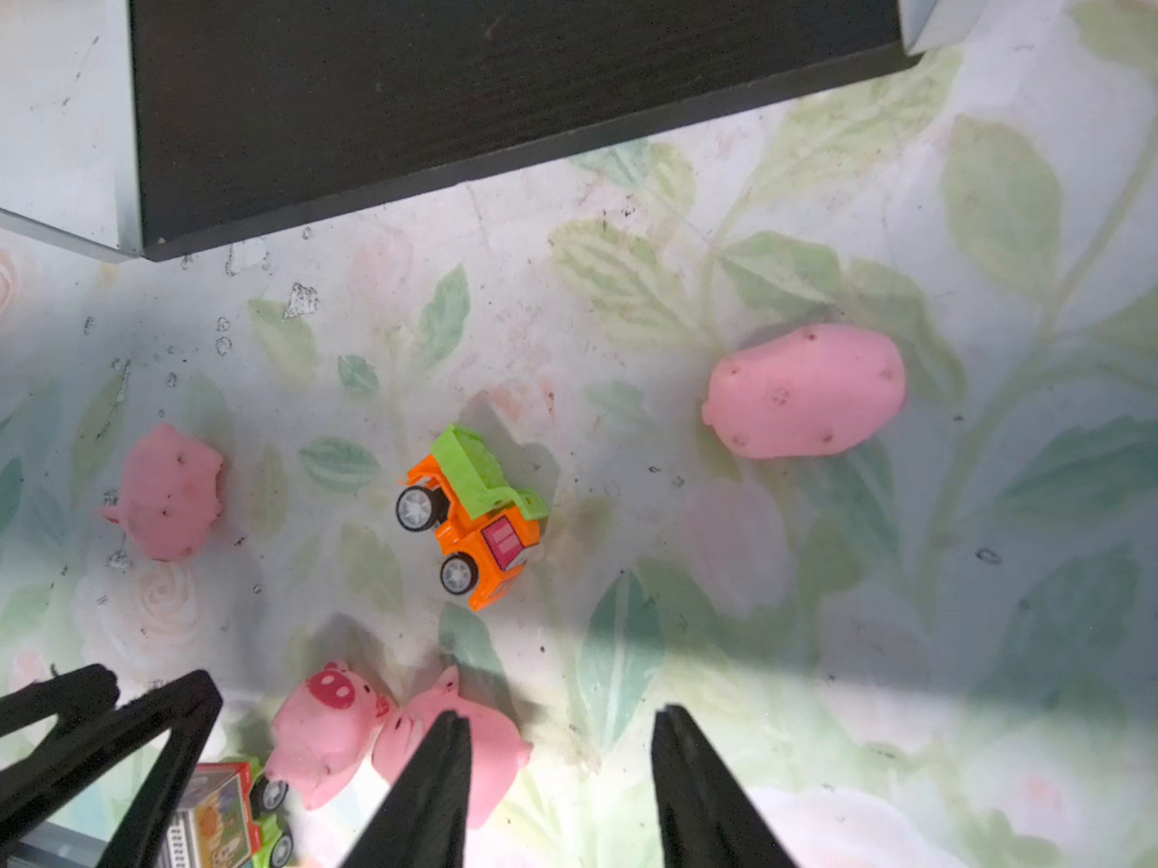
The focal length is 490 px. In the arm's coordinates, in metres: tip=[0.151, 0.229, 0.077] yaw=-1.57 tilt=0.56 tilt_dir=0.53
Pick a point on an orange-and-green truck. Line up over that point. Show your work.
Orange-and-green truck: pixel (486, 516)
Going straight down, the gripper lands at: (611, 616)
Gap right in the picture ≈ -0.034 m
Gap up in the picture ≈ 0.032 m
Picture right, in the arm's axes = (cos(yaw), sin(yaw)) = (cos(-1.57), sin(-1.57)) = (0.001, -1.000)
Picture up, in the arm's axes = (-sin(yaw), cos(yaw)) = (1.000, 0.001)
Move = gap right × picture right + gap up × picture up = -0.034 × (0.001, -1.000) + 0.032 × (1.000, 0.001) = (0.032, 0.034) m
Goal = tip + move = (0.151, 0.229) + (0.032, 0.034) = (0.183, 0.263) m
Distance to move = √(0.032² + 0.034²) = 0.047 m
Lined up before moving (within 0.02 m)? 0.047 ≥ 0.02, so no
